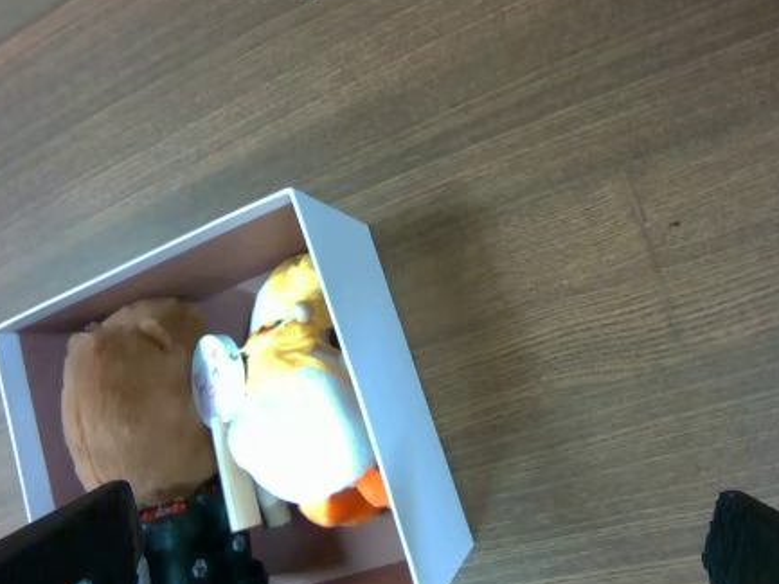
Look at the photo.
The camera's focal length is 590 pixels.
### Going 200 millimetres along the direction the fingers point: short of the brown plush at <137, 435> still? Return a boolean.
False

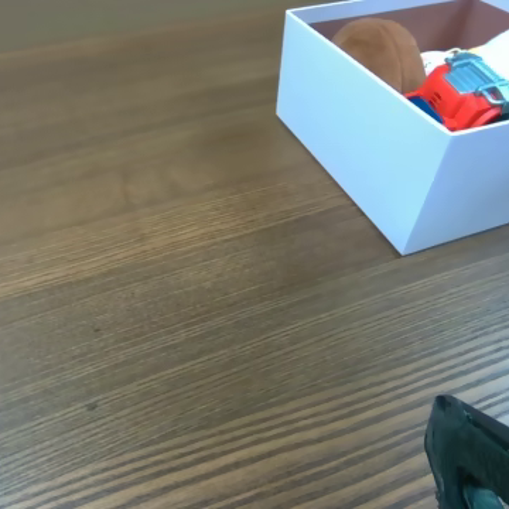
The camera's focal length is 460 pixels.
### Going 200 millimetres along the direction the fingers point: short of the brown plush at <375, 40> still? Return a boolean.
True

